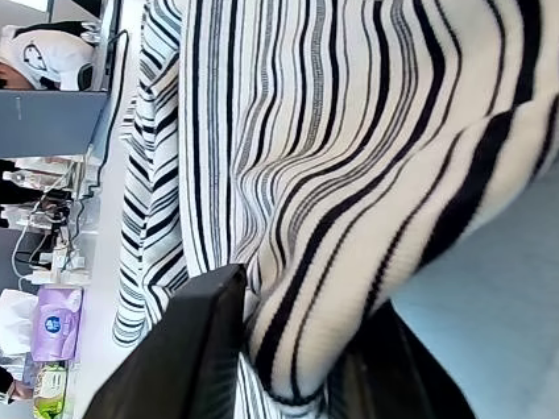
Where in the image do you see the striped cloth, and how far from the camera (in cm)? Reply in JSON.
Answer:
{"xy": [332, 117], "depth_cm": 12.0}

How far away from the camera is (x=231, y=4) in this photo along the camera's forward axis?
0.21 m

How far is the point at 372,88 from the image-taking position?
0.11 metres

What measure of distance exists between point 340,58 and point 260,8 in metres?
0.07

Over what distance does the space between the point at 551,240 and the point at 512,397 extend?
3.1 centimetres

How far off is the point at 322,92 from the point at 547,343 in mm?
92

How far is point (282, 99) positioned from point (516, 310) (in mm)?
106

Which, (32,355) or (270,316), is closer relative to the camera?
(270,316)

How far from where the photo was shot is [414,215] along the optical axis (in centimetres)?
6.9

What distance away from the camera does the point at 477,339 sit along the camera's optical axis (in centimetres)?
7.7

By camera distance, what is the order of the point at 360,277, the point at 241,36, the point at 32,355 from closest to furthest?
the point at 360,277, the point at 241,36, the point at 32,355

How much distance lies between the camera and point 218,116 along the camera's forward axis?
0.682 feet

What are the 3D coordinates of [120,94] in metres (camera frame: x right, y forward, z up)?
(-0.220, 0.590, 0.158)

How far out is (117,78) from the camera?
0.65 metres

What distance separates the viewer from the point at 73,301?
26.99 inches

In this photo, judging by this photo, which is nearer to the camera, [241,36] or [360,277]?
[360,277]

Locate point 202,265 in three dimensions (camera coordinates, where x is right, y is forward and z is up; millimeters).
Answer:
(-39, 202, -29)

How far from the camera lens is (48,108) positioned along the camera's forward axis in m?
0.73
